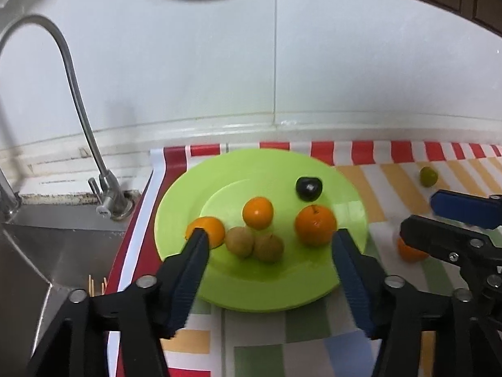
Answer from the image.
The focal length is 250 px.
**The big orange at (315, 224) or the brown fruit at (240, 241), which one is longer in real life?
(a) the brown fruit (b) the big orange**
(b)

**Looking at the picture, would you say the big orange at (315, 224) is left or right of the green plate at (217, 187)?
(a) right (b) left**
(a)

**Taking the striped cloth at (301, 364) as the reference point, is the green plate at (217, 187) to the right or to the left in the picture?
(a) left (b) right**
(a)

